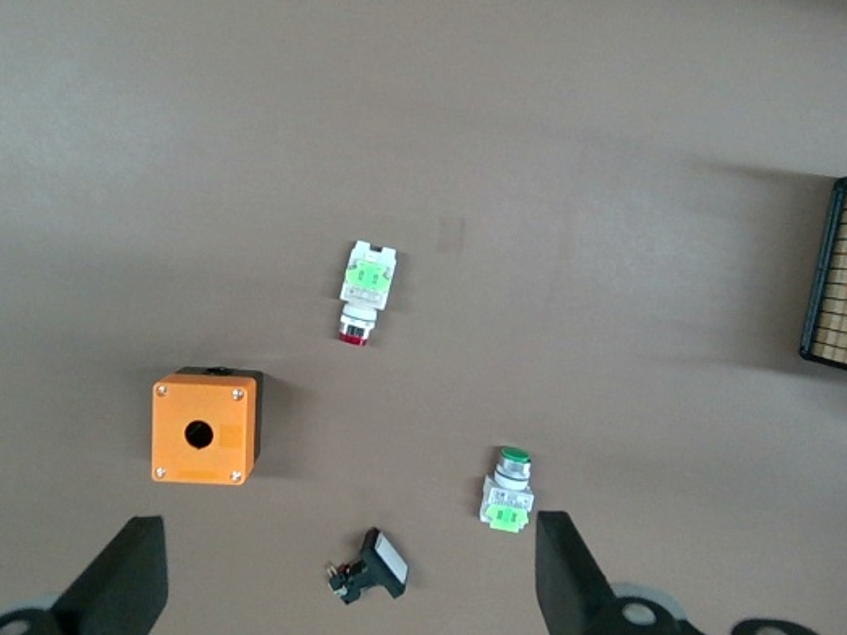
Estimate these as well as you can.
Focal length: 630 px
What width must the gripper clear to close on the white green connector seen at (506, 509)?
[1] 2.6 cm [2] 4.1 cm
2
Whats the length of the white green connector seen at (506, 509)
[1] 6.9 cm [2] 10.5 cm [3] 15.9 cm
1
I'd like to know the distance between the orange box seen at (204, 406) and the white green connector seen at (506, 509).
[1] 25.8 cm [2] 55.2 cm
1
